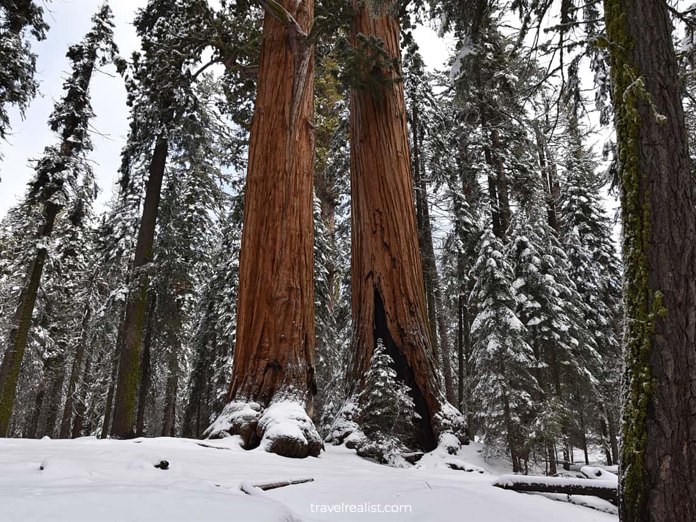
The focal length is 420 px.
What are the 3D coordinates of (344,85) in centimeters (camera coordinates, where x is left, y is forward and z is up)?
(6, 764, 318)

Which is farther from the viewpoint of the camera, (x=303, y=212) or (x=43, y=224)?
(x=43, y=224)

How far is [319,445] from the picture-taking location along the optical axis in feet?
14.1

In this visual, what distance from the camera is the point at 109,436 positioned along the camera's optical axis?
1084 cm

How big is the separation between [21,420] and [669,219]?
29342mm

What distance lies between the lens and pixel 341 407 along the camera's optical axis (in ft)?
20.2

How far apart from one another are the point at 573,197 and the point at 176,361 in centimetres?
1802

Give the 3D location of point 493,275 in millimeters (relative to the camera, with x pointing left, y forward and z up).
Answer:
(-3414, 9735, -343)

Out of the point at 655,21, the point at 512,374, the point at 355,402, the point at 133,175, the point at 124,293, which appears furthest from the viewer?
the point at 133,175

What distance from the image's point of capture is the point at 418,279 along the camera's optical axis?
673 centimetres

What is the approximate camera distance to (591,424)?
12.3 meters

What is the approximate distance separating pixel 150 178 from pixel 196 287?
6.31 meters

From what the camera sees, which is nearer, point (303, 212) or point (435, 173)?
point (303, 212)

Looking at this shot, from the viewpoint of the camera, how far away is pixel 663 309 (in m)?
1.98

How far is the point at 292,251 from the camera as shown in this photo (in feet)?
18.3

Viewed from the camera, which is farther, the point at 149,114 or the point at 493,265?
the point at 149,114

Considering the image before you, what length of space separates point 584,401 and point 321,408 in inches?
307

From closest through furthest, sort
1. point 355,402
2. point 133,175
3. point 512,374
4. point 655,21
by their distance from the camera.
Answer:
point 655,21 → point 355,402 → point 512,374 → point 133,175

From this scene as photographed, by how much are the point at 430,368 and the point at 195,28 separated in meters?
9.13

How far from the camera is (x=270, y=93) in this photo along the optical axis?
6.35 metres

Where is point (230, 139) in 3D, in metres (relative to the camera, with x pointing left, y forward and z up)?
(4.29, 15.57, 4.44)

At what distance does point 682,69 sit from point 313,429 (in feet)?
26.2

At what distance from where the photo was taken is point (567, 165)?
60.1 ft
